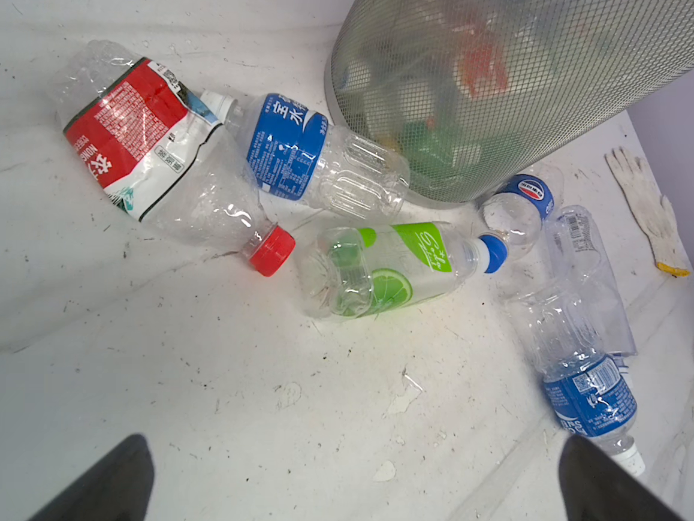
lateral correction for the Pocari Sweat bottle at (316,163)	left
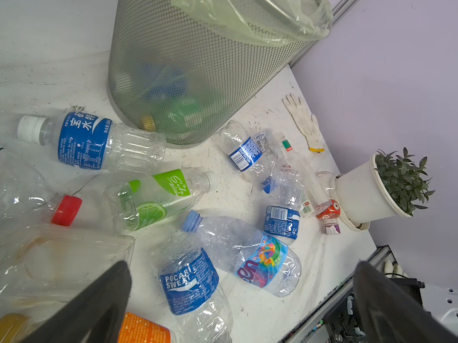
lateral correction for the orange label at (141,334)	left
